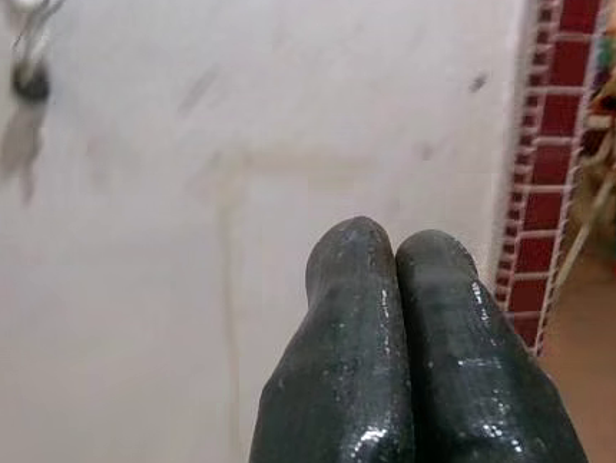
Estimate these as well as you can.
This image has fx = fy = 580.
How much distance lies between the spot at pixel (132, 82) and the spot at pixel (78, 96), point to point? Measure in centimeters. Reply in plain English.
Taking depth into account, the spot at pixel (132, 82) and the spot at pixel (78, 96) are 4.5 centimeters apart.
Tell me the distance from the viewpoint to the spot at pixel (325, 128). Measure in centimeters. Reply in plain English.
The spot at pixel (325, 128) is at a depth of 52.9 centimeters.
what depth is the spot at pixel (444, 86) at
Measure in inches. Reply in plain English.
The z-distance from the camera to the spot at pixel (444, 86) is 20.6 inches.
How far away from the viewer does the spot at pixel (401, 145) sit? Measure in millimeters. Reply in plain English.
The spot at pixel (401, 145) sits 539 millimeters from the camera.
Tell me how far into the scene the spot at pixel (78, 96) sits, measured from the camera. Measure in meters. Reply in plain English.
The range from the camera to the spot at pixel (78, 96) is 0.495 meters.
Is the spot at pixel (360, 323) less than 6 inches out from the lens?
Yes
